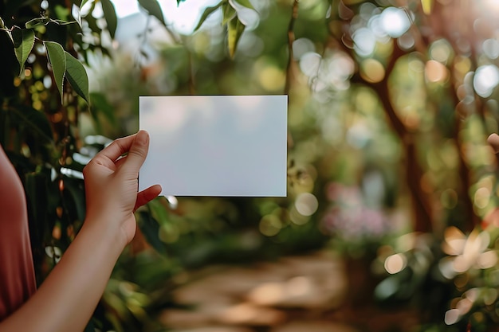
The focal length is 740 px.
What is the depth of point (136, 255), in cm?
96.5
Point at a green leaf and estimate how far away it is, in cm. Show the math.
Location: (56, 63)
Edges: (53, 41), (61, 100)
Size in pixels = √((61 - 53)² + (100 - 41)²) = 60 px
Real size ≈ 5.7 cm
Distance = focal length · real size / size in pixels = 740 · 5.7 / 60 = 70.3 cm
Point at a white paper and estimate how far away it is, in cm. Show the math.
Location: (215, 145)
Edges: (150, 142), (285, 148)
Size in pixels = √((285 - 150)² + (148 - 142)²) = 135 px
Real size ≈ 15.7 cm
Distance = focal length · real size / size in pixels = 740 · 15.7 / 135 = 86.1 cm
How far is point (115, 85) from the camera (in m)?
0.956
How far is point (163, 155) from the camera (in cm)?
84.6
